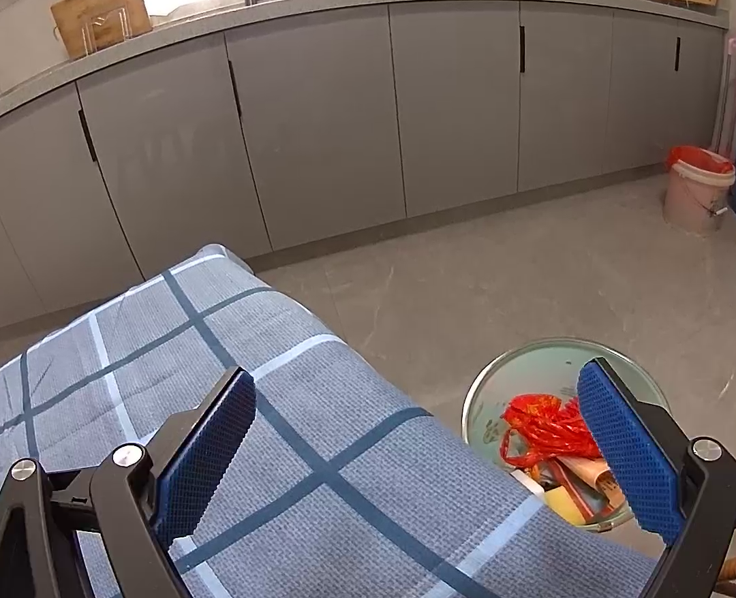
1. At what distance from the camera does the checked blue-grey cloth at (296, 458) appear, in millimeters? Reply in plain English.
The checked blue-grey cloth at (296, 458) sits about 263 millimeters away.
2. Depth-wise, which is further back, the surface at (572, 84) or the surface at (493, 568)? Reply in plain English.
My answer is the surface at (572, 84).
3. Report the depth value at the surface at (166, 195). (in millimeters) Reply in plain English.
The surface at (166, 195) sits about 1050 millimeters away.
